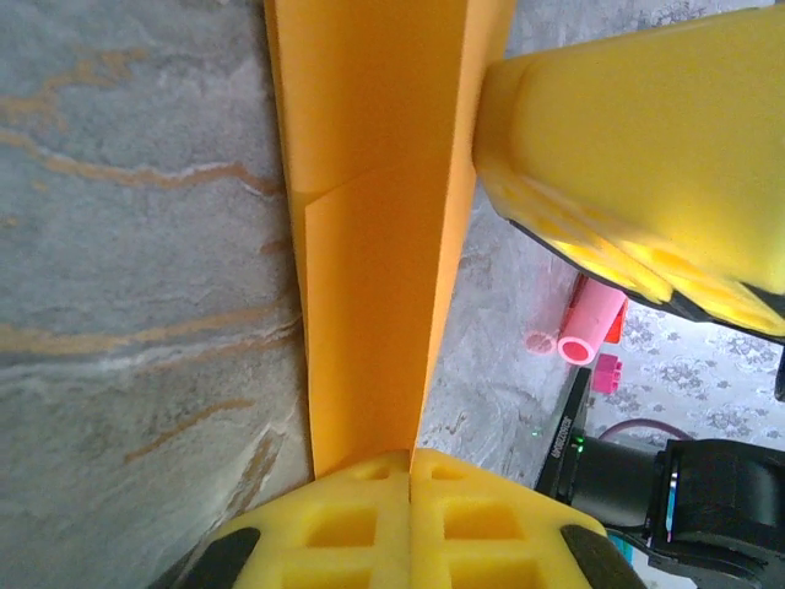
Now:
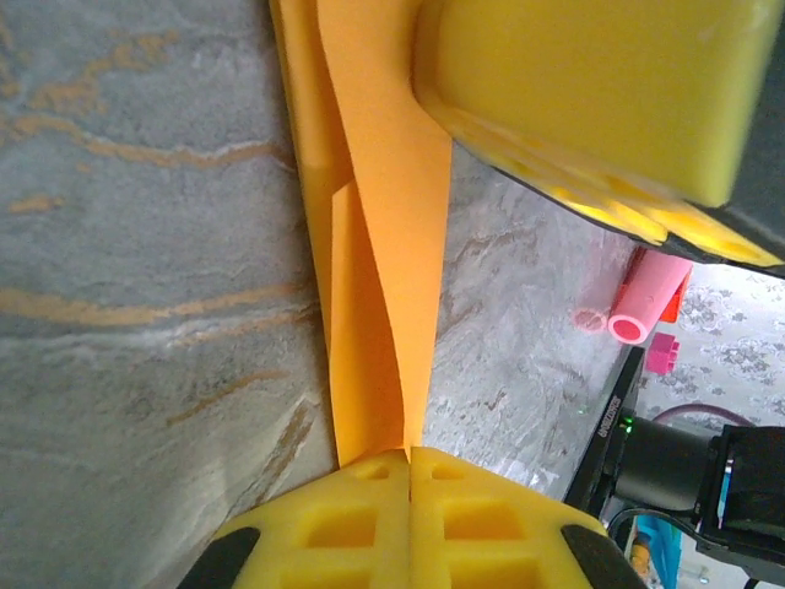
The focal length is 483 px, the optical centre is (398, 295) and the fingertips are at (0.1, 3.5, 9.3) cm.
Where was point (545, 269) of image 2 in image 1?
[499, 293]
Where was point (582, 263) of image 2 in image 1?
[532, 287]
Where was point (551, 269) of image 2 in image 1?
[504, 293]
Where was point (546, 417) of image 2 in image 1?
[503, 440]
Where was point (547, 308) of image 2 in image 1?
[502, 331]
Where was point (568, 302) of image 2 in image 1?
[521, 325]
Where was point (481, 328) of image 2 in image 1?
[441, 352]
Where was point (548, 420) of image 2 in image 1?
[506, 443]
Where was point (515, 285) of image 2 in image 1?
[472, 308]
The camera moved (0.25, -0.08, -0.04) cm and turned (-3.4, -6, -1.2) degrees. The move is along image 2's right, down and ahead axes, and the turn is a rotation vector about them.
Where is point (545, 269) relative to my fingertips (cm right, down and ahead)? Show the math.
Match in image 1: (499, 293)
Lens distortion: small
Without the rotation = (499, 293) rotated by (3.4, 6, 1.2) degrees = (554, 267)
Disparity in x = 554 − 545 = 9 px, too small to triangulate
Depth ≈ 15.9 cm
Right of the camera = (x − centre x) × depth / focal length = (545 − 398) × 15.9 / 483 = 4.8 cm
Down from the camera = (y − centre y) × depth / focal length = (269 − 295) × 15.9 / 483 = -0.9 cm
From the fingertips = (right, down, depth) − fingertips = (4.8, -0.9, 15.9) − (0.1, 3.5, 9.3) = (4.7, -4.4, 6.6) cm
Between the fingers? no
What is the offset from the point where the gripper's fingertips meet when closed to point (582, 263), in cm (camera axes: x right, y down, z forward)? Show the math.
Match in image 1: (532, 287)
Lens distortion: small
Without the rotation = (532, 287) rotated by (3.4, 6, 1.2) degrees = (589, 261)
Disparity in x = 589 − 582 = 7 px, too small to triangulate
Depth ≈ 19.9 cm
Right of the camera = (x − centre x) × depth / focal length = (582 − 398) × 19.9 / 483 = 7.6 cm
Down from the camera = (y − centre y) × depth / focal length = (263 − 295) × 19.9 / 483 = -1.3 cm
From the fingertips = (right, down, depth) − fingertips = (7.6, -1.3, 19.9) − (0.1, 3.5, 9.3) = (7.5, -4.8, 10.6) cm
Between the fingers? no
